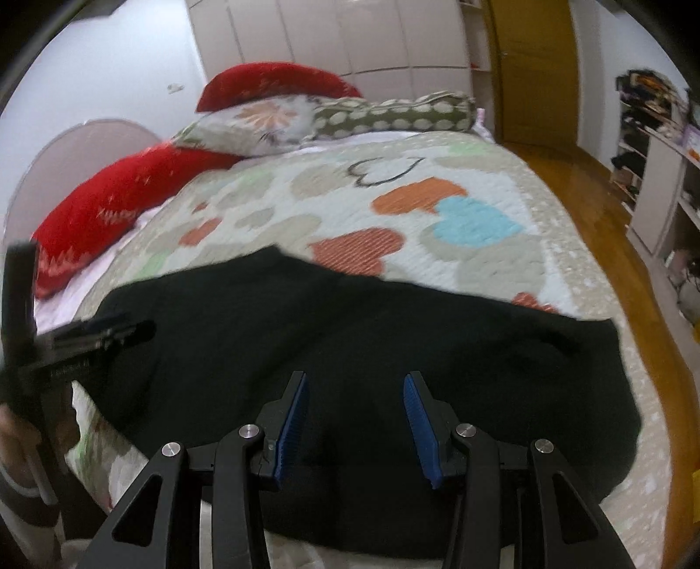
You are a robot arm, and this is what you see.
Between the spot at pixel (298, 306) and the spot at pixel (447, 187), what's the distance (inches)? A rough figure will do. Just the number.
9
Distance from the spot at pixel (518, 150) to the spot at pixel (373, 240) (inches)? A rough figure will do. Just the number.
102
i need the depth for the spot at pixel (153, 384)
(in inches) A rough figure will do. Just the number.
7
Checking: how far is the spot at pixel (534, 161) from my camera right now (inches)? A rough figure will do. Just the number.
64
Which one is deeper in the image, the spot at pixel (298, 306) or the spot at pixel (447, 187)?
spot at pixel (447, 187)
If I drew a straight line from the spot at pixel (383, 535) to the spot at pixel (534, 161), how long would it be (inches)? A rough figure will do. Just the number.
100
